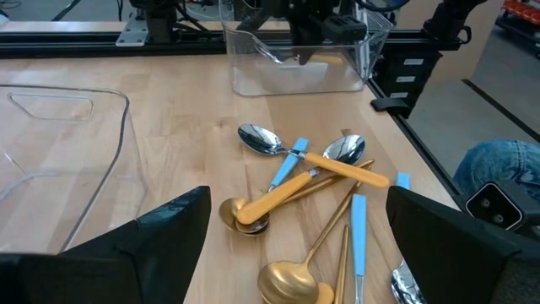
In the photo, the spoon located at (259,138) is found to the left of the gripper.
Expressed in the hand's own frame, the displacement to the orange handle located at (256,209) is 2.6 centimeters left, 8.5 centimeters down and 13.5 centimeters forward.
The remaining forward travel before the fingers are even with the spoon located at (259,138) is 24.2 centimeters.
